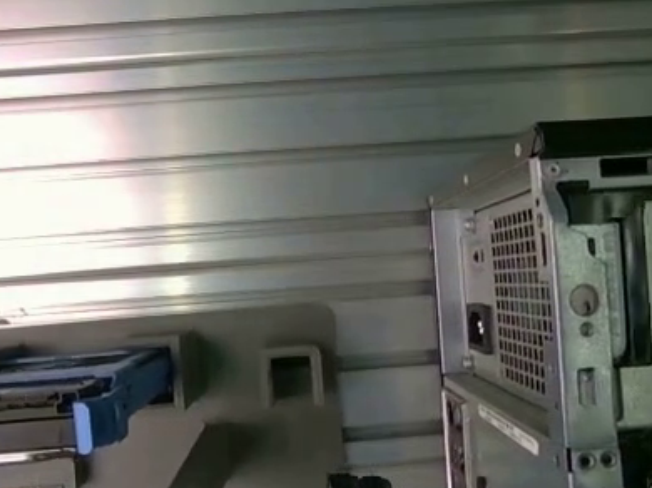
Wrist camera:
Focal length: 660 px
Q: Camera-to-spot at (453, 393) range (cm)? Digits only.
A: 33.8
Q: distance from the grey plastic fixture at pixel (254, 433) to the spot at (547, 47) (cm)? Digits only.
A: 27.8
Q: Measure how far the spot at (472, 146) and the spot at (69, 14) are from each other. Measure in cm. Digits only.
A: 24.4
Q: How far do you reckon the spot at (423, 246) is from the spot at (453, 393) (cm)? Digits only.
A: 8.6
